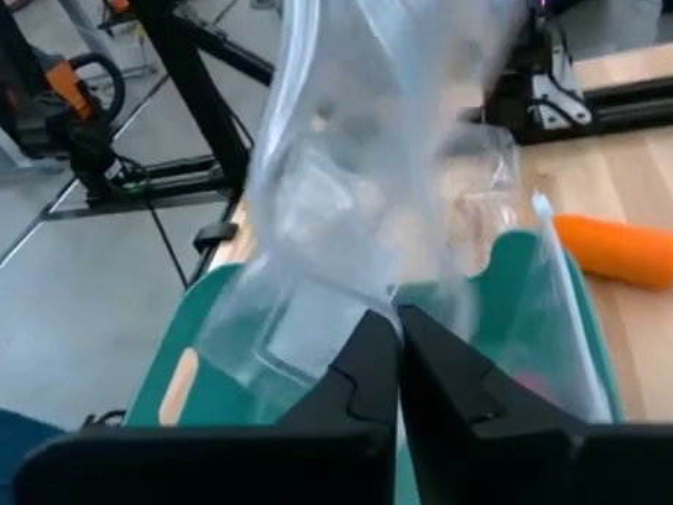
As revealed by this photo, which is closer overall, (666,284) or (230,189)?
(666,284)

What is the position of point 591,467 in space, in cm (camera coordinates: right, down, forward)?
(1.9, 1.6, 3.4)

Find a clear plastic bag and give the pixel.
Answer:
(366,164)

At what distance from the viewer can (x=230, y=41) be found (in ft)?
1.786

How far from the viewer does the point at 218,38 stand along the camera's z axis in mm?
539

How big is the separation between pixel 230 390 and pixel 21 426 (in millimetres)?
293

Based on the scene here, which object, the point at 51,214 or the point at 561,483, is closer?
the point at 561,483

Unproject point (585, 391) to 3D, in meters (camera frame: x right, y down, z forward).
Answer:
(0.109, 0.061, 0.202)

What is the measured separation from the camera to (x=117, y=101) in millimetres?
3086

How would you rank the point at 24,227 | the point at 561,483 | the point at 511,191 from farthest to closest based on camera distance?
the point at 24,227, the point at 511,191, the point at 561,483

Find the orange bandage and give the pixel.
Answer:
(622, 246)

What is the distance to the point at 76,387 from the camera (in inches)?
64.00

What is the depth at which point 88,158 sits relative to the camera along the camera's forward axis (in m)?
0.709

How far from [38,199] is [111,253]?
3.300 feet

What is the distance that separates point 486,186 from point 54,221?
261.6 cm

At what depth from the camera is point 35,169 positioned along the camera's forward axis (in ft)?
10.131

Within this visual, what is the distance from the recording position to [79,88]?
2911mm

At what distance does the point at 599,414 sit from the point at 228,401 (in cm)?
27.3

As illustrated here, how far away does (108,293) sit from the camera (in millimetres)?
1943
